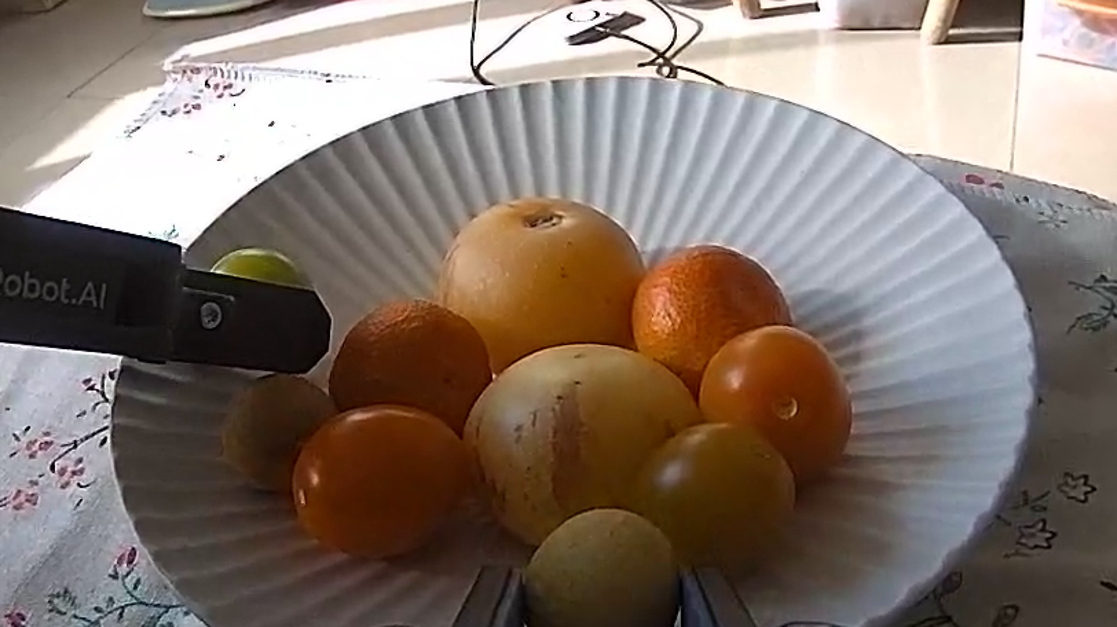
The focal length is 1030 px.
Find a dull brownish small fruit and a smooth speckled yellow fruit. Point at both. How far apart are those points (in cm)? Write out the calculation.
Dull brownish small fruit: pixel (275, 431), depth ≈ 19.8 cm
Smooth speckled yellow fruit: pixel (575, 437), depth ≈ 18.9 cm
Gap in the image plane ≈ 6.0 cm
Depth gap = 19.8 − 18.9 = 0.9 cm
Distance = √(gap in the image plane² + depth gap²) = √(6.0² + 0.9²) = 6.1 cm
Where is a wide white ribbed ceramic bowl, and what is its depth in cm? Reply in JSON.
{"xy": [898, 300], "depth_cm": 23.6}
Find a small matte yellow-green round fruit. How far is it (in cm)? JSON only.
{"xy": [603, 591], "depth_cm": 12.8}
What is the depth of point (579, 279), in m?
0.230
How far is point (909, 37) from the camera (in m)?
1.093
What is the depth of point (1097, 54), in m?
1.003
